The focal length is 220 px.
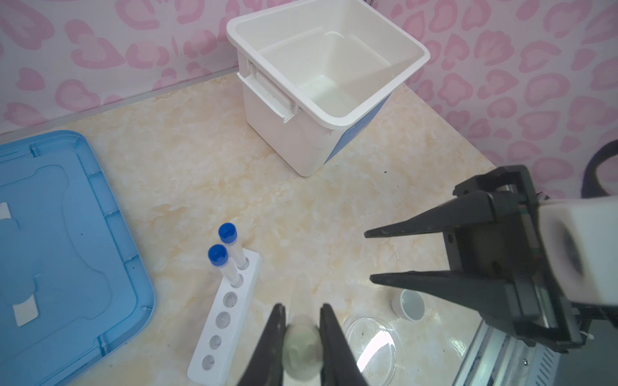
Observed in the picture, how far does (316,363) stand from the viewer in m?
0.070

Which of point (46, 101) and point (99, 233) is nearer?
point (99, 233)

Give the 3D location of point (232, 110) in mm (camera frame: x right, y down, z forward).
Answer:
(-148, -166, 473)

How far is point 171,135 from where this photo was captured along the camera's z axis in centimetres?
41.2

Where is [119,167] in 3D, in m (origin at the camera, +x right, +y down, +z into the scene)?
(-0.305, -0.039, 0.364)

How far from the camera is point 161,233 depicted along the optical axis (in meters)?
0.334

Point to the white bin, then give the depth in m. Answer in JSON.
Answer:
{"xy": [277, 133], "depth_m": 0.391}

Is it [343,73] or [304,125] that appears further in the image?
[343,73]

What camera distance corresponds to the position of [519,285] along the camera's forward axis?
12.5 cm

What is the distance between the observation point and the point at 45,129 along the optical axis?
375mm

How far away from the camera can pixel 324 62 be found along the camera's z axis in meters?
0.556

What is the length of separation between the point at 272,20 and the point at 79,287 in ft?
1.521

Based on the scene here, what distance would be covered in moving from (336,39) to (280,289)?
0.526 meters

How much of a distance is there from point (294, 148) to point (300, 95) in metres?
0.111

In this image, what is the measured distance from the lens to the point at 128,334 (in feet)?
0.891

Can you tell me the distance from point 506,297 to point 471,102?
2.288ft

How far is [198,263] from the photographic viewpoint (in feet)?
1.072

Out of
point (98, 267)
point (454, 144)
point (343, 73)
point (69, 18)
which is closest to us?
point (98, 267)
